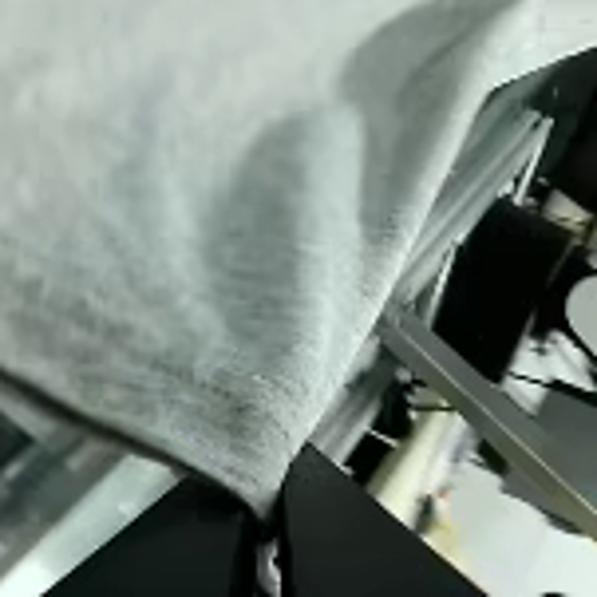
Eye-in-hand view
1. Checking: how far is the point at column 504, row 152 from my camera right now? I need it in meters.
0.800 meters
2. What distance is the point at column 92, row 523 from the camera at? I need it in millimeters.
390 millimeters
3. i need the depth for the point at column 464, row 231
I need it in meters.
0.719 meters
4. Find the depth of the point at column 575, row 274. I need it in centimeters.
73.6 centimeters
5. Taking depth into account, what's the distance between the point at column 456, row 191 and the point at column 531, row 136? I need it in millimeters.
164 millimeters
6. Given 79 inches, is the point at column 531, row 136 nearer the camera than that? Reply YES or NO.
YES
